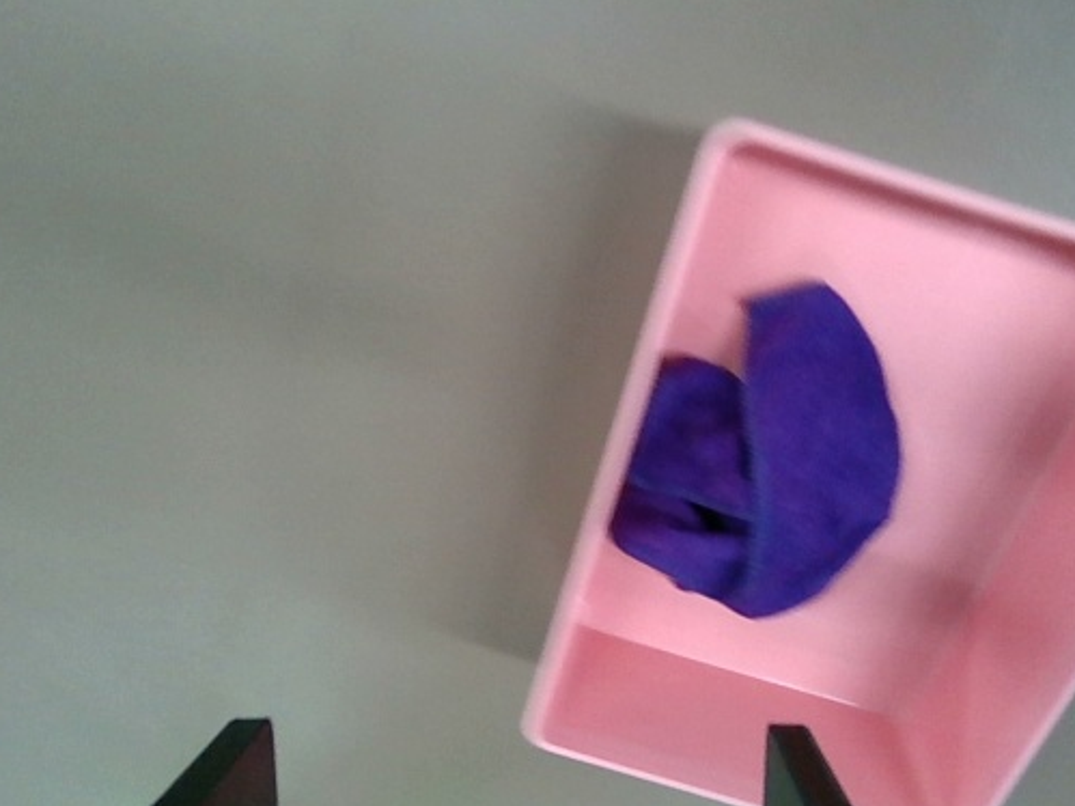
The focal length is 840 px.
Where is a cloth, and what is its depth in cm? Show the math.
Position in the image: (763, 447)
Opposite edges: (722, 602), (826, 287)
Size in the image = √((826 − 722)² + (602 − 287)²) = 332 px
Real size ≈ 17.2 cm
Depth = focal length × real size ÷ size in the image = 840 × 17.2 ÷ 332 = 43.5 cm
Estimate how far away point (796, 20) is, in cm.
38.3
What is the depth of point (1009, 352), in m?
0.43
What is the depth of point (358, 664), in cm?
56.5
